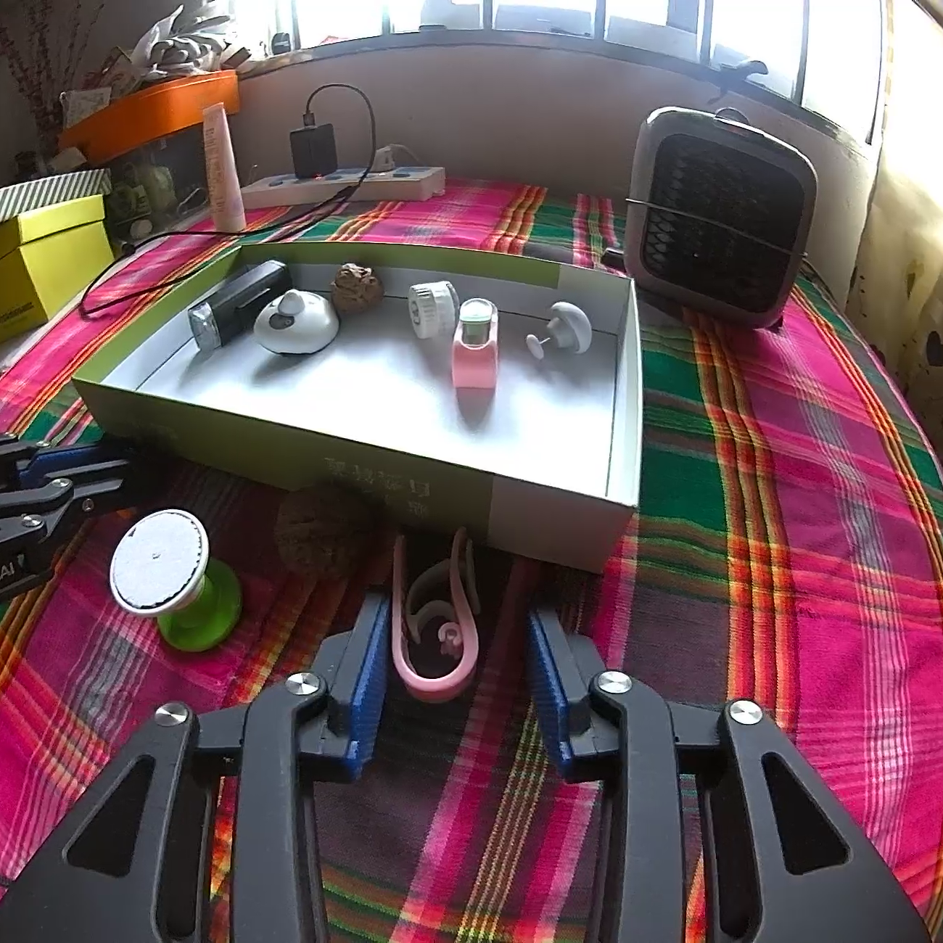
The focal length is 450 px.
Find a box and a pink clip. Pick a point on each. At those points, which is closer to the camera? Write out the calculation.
Box: pixel (534, 463), depth ≈ 16.0 cm
Pink clip: pixel (457, 633), depth ≈ 10.9 cm
Depths: 10.9 < 16.0
Closer to the camera: pink clip
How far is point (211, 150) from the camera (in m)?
0.292
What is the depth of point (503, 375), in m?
0.192
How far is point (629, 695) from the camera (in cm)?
7.4
